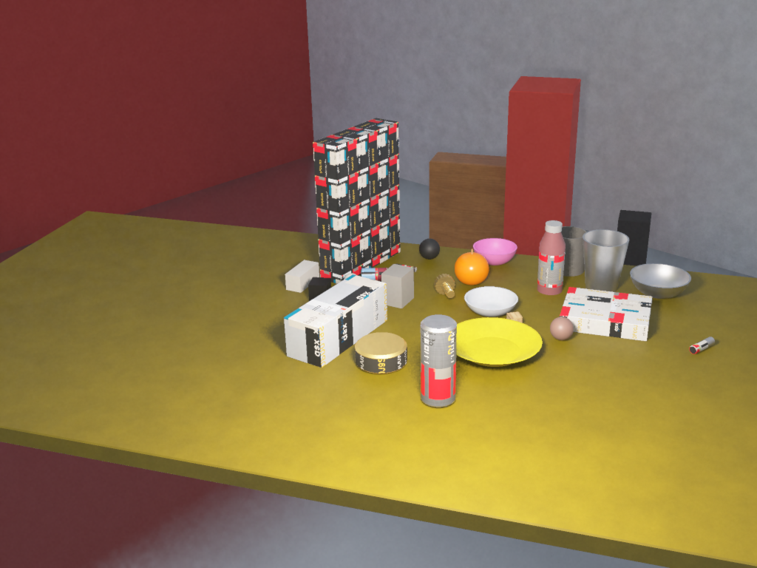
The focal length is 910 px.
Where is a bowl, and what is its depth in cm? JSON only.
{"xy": [491, 301], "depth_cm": 167.4}
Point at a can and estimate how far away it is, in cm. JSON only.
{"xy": [381, 353], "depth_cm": 145.1}
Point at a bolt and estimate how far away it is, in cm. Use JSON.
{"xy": [445, 285], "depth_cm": 169.5}
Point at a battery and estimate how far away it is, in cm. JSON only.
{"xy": [373, 273], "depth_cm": 176.2}
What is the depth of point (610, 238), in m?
1.721
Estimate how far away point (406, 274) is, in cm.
166.0
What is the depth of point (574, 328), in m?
1.569
